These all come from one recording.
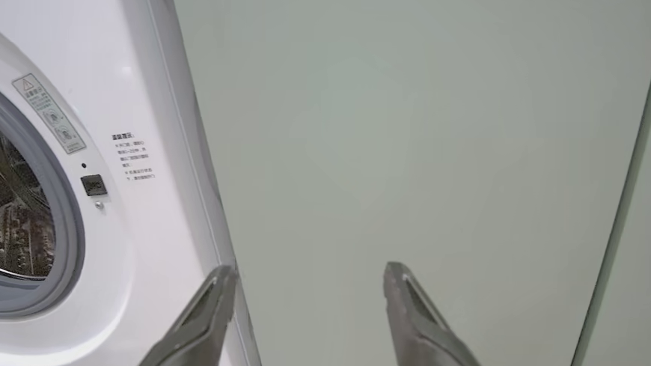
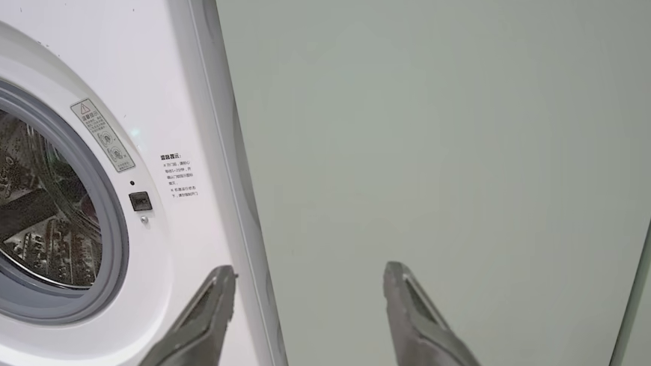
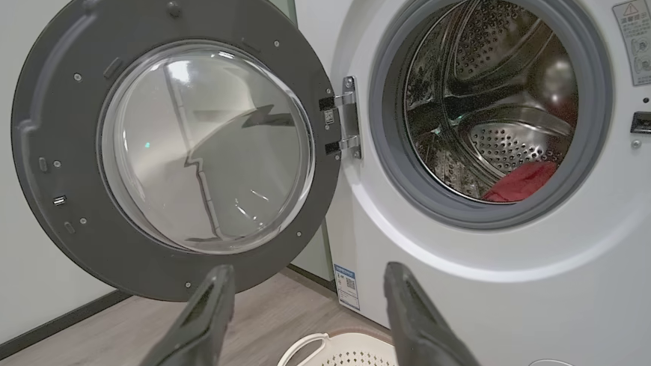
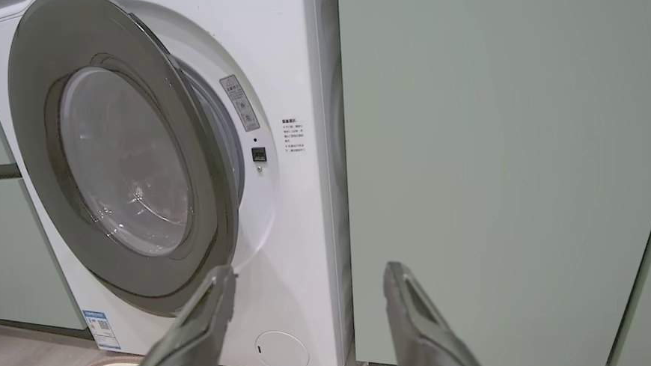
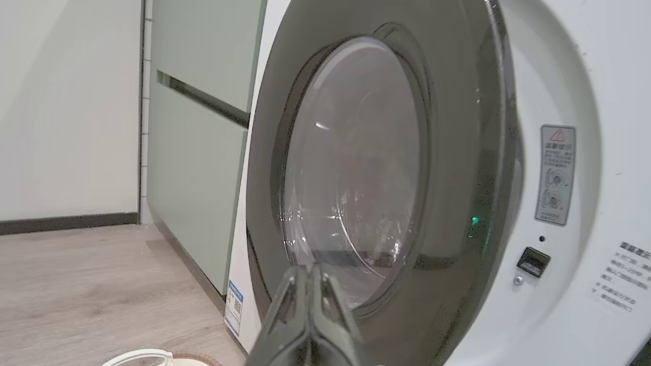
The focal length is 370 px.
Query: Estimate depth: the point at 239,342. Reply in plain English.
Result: The depth is 30.5 in.
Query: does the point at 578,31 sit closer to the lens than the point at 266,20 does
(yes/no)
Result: yes
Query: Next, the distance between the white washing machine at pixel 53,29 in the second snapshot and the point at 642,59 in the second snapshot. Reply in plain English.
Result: Around 22.0 in, point to point.
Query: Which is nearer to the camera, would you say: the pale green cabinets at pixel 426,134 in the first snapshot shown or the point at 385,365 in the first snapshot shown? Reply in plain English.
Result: Going with the pale green cabinets at pixel 426,134 in the first snapshot shown.
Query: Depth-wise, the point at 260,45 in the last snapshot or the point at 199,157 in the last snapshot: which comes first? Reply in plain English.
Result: The point at 260,45 in the last snapshot is nearer.
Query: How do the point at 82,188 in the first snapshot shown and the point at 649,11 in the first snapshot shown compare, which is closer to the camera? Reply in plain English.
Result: The nearer one is the point at 649,11 in the first snapshot shown.
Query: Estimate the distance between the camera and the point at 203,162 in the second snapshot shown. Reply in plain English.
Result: The point at 203,162 in the second snapshot shown sits about 15.2 in away.
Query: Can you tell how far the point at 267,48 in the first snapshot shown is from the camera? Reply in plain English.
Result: It's 13.1 in away.
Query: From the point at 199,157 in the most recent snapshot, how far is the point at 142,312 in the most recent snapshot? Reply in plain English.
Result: roughly 15.9 in
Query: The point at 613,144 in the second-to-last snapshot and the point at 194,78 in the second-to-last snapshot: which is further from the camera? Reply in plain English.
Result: Looks like the point at 194,78 in the second-to-last snapshot.
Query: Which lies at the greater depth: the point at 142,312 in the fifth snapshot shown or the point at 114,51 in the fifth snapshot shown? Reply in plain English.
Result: The point at 114,51 in the fifth snapshot shown sits farther back.
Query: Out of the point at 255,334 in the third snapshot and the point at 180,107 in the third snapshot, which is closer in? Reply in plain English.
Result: Should be the point at 180,107 in the third snapshot.
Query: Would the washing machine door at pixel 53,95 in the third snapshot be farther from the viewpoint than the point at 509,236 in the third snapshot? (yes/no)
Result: no
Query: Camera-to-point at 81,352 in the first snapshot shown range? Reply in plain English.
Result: The depth is 18.6 in.
